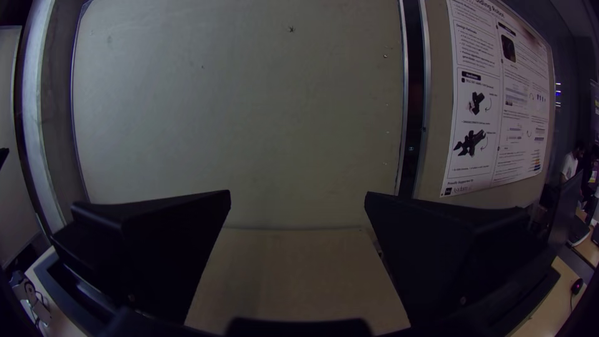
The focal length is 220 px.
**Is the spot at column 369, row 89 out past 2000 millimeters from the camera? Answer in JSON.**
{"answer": false}

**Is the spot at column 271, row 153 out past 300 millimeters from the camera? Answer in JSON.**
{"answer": true}

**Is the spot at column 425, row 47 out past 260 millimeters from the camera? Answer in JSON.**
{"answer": true}

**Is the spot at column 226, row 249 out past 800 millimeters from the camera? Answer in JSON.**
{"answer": false}

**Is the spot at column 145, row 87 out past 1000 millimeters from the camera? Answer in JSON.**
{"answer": false}

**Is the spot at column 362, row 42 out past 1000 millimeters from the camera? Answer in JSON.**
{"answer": false}

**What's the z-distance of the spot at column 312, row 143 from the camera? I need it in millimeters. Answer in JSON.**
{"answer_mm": 665}

